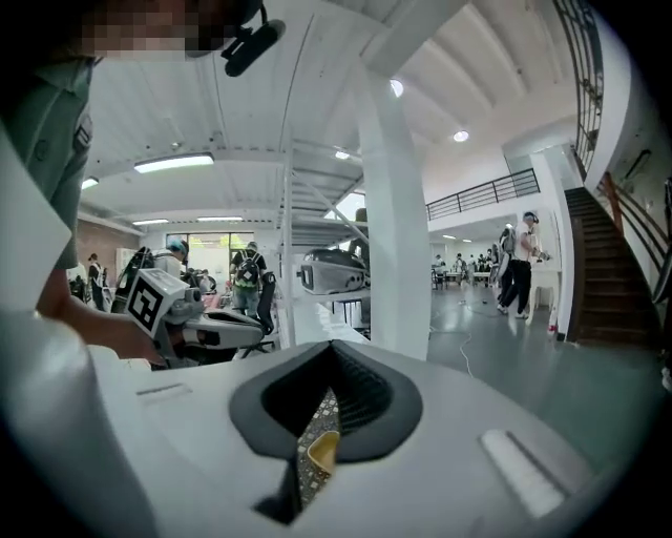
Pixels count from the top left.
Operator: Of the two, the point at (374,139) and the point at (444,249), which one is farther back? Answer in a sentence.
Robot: The point at (444,249) is further.
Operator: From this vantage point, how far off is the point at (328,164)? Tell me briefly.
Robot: 981 millimeters, roughly.
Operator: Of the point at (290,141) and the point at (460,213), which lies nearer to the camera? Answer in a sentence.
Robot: It's the point at (290,141).
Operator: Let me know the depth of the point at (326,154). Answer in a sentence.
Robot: The depth is 872 millimeters.
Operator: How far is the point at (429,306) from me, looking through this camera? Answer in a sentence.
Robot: I'd estimate 740 millimeters.
